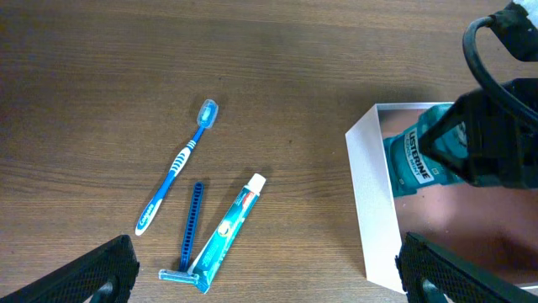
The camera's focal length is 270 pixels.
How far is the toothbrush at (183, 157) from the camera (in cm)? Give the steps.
True size: about 18.4 cm
Opposite edges: (140, 235), (214, 102)
Apparent size = sqrt((214 - 140)^2 + (235 - 102)^2) = 152 px
Depth = focal length * true size / apparent size = 270 * 18.4 / 152 = 32.7 cm
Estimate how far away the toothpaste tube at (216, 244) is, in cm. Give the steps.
True size: about 14.1 cm
Opposite edges: (195, 285), (255, 173)
Apparent size = sqrt((255 - 195)^2 + (285 - 173)^2) = 127 px
Depth = focal length * true size / apparent size = 270 * 14.1 / 127 = 30.0 cm
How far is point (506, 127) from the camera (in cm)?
16.6
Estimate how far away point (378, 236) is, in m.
0.29
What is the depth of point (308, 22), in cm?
43.8
